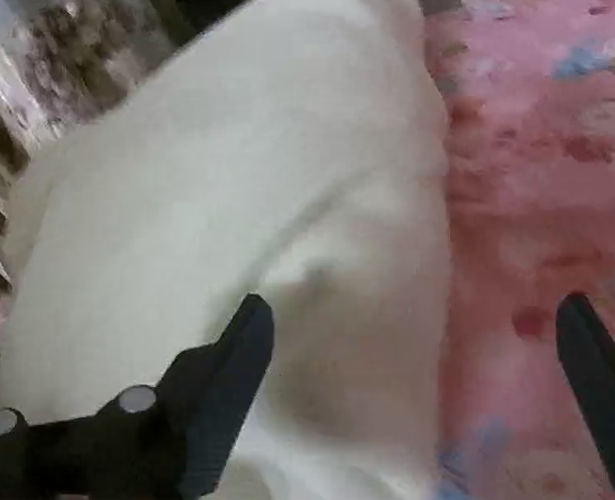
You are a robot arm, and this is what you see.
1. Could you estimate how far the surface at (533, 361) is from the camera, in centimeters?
17.0
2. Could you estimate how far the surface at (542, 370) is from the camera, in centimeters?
16.5
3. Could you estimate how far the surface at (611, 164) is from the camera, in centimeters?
20.9
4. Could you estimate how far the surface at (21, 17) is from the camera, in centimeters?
63.4
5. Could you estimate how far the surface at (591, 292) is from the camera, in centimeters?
17.3
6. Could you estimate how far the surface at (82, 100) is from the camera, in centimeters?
72.6
